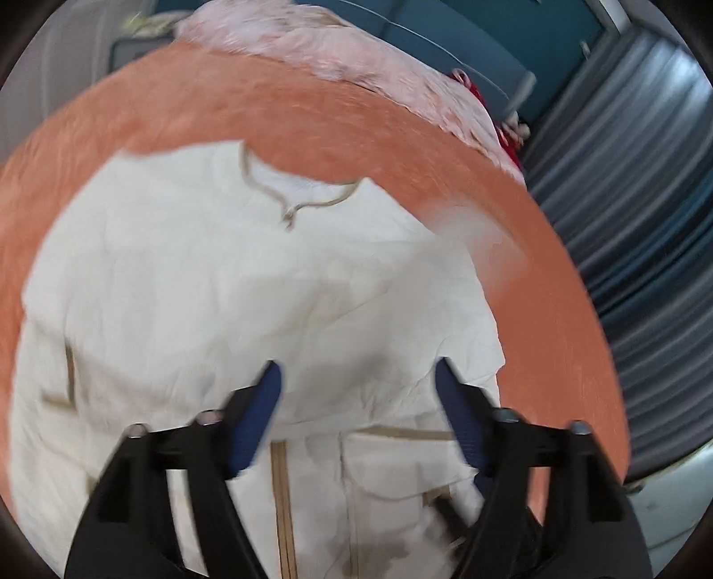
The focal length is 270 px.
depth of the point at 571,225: 124 cm.
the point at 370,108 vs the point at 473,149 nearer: The point at 370,108.
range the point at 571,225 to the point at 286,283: 172 cm.
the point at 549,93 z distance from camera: 122 cm.
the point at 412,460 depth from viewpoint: 21 cm.
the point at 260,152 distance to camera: 36 cm.
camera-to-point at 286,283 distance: 26 cm.
